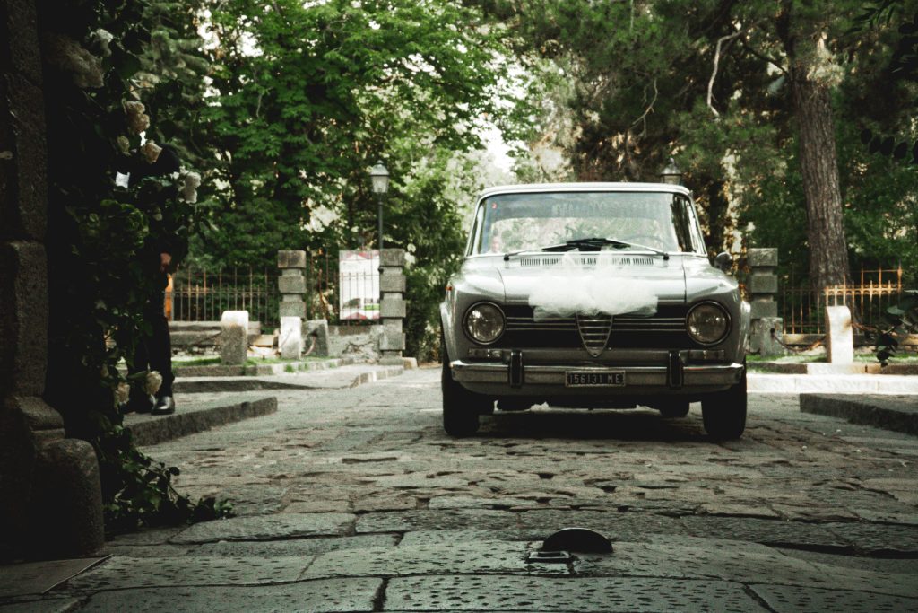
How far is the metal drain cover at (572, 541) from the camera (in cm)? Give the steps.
Endpoints: (542, 541), (612, 545)
True span ≈ 22.1 cm
Apparent span = √((612 − 542)² + (545 − 541)²) = 70 px
Focal length ≈ 1080 px
Distance from the camera = focal length × true span / apparent span = 1080 × 22.1 / 70 = 341.0 cm
